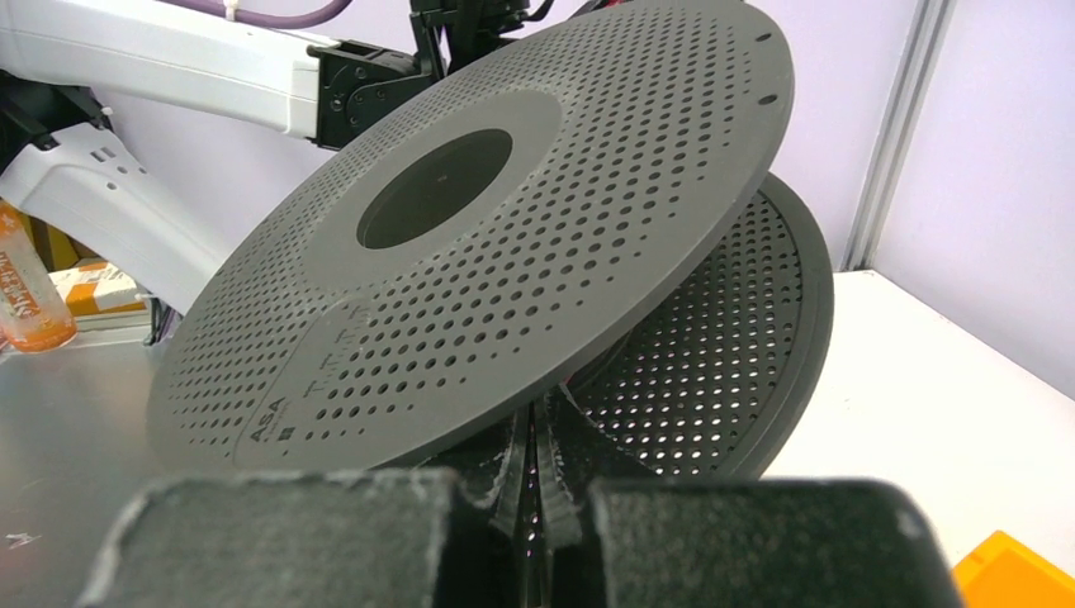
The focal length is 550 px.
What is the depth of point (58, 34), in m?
0.32
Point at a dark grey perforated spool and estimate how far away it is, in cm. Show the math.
Pixel: (356, 351)
Edges: (168, 458), (782, 36)
Apparent span = sqrt((782 - 168)**2 + (458 - 36)**2) = 745 px
Physical span ~ 16.7 cm
Distance = focal length * physical span / apparent span = 550 * 16.7 / 745 = 12.3 cm
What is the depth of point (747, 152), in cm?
10.3
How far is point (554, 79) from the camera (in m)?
0.17
